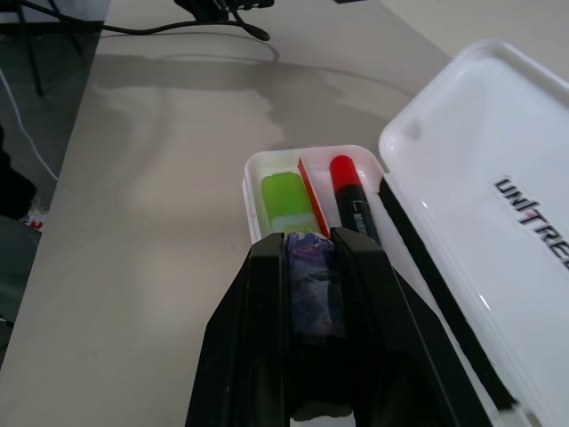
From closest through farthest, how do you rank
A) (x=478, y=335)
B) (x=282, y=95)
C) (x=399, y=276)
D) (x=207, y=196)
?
1. (x=399, y=276)
2. (x=478, y=335)
3. (x=207, y=196)
4. (x=282, y=95)

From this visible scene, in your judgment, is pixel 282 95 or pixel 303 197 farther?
pixel 282 95

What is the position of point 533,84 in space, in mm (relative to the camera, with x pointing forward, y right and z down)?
(166, 121, -61)

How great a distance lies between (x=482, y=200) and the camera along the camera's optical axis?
0.17 metres

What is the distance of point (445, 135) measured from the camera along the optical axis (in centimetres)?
19.5

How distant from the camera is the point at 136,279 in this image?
0.604ft

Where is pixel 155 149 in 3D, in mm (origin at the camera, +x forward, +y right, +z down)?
(257, -92, -47)

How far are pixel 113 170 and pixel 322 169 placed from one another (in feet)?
0.47

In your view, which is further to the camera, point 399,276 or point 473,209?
point 473,209

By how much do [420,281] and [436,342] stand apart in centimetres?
13.5

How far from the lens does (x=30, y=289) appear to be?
6.92 inches

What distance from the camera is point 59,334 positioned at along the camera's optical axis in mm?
162

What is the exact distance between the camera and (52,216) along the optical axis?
8.17 inches

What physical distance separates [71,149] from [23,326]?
0.14 metres

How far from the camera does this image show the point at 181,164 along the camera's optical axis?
0.25m

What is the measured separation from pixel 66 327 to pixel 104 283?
0.087 ft

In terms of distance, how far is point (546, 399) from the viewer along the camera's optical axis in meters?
0.13

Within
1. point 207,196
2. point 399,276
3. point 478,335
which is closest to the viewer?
point 399,276

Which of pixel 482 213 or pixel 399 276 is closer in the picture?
pixel 399 276

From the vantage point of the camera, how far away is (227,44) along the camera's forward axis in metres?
0.39

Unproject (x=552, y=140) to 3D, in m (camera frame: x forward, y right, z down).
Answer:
(0.153, 0.120, -0.032)

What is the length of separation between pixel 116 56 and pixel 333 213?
0.941ft
